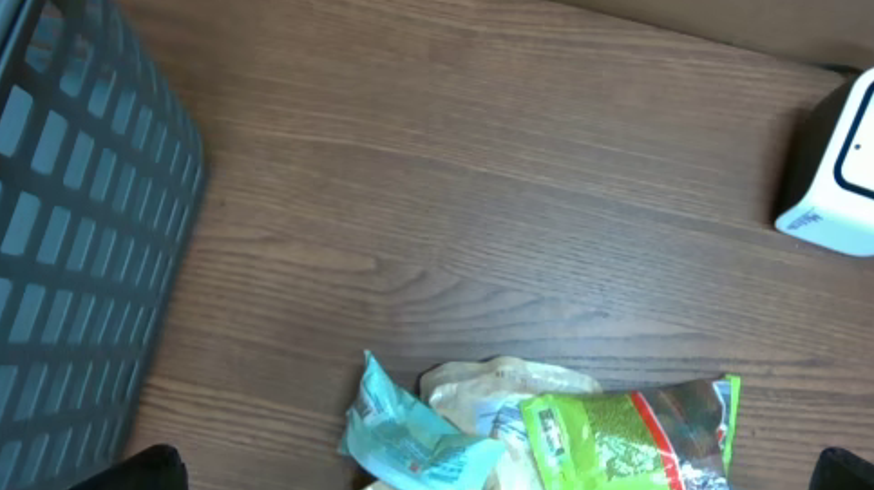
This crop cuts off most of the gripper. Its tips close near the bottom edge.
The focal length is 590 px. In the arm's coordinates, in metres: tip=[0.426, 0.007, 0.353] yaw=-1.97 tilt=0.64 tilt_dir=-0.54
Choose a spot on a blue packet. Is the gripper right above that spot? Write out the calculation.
Blue packet: at (437, 461)
Spot straight below the gripper: (439, 401)
Gap right in the image ≈ -0.001 m
Gap up in the image ≈ -0.036 m
Image right, in the arm's axes = (cos(yaw), sin(yaw)) = (cos(-1.97), sin(-1.97)) = (-0.389, -0.921)
Image up, in the arm's axes = (-sin(yaw), cos(yaw)) = (0.921, -0.389)
Move = gap right × image right + gap up × image up = -0.001 × (-0.389, -0.921) + (-0.036) × (0.921, -0.389) = (-0.033, 0.015) m
Goal = tip + move = (0.426, 0.007) + (-0.033, 0.015) = (0.393, 0.022) m
Length of the move = √((-0.033)² + 0.015²) = 0.036 m
Lined up (within 0.02 m)? 0.036 ≥ 0.02, so no
